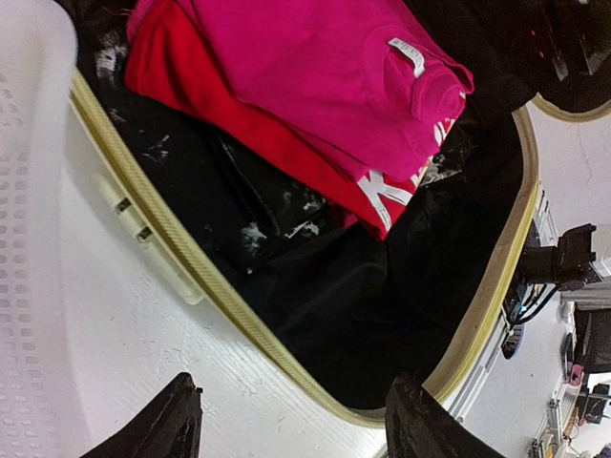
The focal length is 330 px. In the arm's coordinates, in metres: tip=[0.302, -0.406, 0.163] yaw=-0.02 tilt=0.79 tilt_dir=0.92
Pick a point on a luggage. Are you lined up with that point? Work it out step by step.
Luggage: at (350, 310)
Going straight down, the gripper lands at: (190, 326)
Offset right in the picture ≈ 0.123 m
Offset up in the picture ≈ 0.010 m
Picture right, in the arm's axes = (cos(yaw), sin(yaw)) = (cos(-0.02), sin(-0.02)) = (1.000, -0.020)
Picture up, in the arm's axes = (-sin(yaw), cos(yaw)) = (0.020, 1.000)
Move = offset right × picture right + offset up × picture up = 0.123 × (1.000, -0.020) + 0.010 × (0.020, 1.000) = (0.123, 0.008) m
Goal = tip + move = (0.302, -0.406) + (0.123, 0.008) = (0.425, -0.398) m
Distance to move = √(0.123² + 0.008²) = 0.123 m
Lined up (within 0.02 m)? 0.123 ≥ 0.02, so no
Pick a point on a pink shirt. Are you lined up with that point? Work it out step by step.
Pink shirt: at (353, 73)
Going straight down, the gripper lands at: (190, 326)
Offset right in the picture ≈ 0.075 m
Offset up in the picture ≈ 0.170 m
Picture right, in the arm's axes = (cos(yaw), sin(yaw)) = (cos(-0.02), sin(-0.02)) = (1.000, -0.020)
Picture up, in the arm's axes = (-sin(yaw), cos(yaw)) = (0.020, 1.000)
Move = offset right × picture right + offset up × picture up = 0.075 × (1.000, -0.020) + 0.170 × (0.020, 1.000) = (0.078, 0.169) m
Goal = tip + move = (0.302, -0.406) + (0.078, 0.169) = (0.380, -0.237) m
Distance to move = √(0.078² + 0.169²) = 0.186 m
Lined up (within 0.02 m)? 0.186 ≥ 0.02, so no
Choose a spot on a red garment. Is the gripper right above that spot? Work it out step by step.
Red garment: at (173, 66)
Going straight down, the gripper lands at: (190, 326)
Offset right in the picture ≈ -0.037 m
Offset up in the picture ≈ 0.157 m
Picture right, in the arm's axes = (cos(yaw), sin(yaw)) = (cos(-0.02), sin(-0.02)) = (1.000, -0.020)
Picture up, in the arm's axes = (-sin(yaw), cos(yaw)) = (0.020, 1.000)
Move = offset right × picture right + offset up × picture up = -0.037 × (1.000, -0.020) + 0.157 × (0.020, 1.000) = (-0.034, 0.158) m
Goal = tip + move = (0.302, -0.406) + (-0.034, 0.158) = (0.268, -0.248) m
Distance to move = √((-0.034)² + 0.158²) = 0.162 m
Lined up (within 0.02 m)? 0.162 ≥ 0.02, so no
